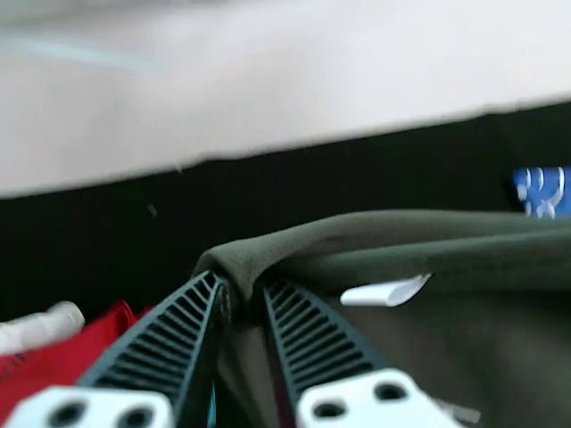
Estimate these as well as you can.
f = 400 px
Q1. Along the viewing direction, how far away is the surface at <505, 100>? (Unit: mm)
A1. around 517 mm

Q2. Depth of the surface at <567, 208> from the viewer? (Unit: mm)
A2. around 448 mm

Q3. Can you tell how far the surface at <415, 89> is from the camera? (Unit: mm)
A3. around 496 mm

